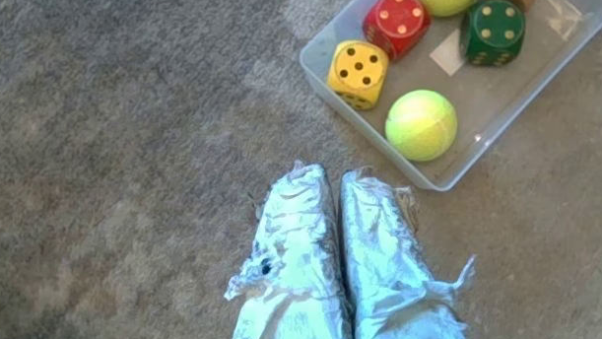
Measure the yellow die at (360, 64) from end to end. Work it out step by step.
True size ≈ 5.8 cm
Endpoints: (346, 102), (368, 43)
Size in pixels = √((368 - 346)² + (102 - 43)²) = 63 px
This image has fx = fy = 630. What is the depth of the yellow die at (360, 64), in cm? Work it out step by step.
Distance from the camera = focal length × true size / size in pixels = 630 × 5.8 / 63 = 58.0 cm
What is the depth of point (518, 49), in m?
0.59
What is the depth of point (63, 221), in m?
0.63
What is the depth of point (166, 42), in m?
0.64
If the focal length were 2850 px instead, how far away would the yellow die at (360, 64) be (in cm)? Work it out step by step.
Distance from the camera = focal length × true size / size in pixels = 2850 × 5.8 / 63 = 262.4 cm
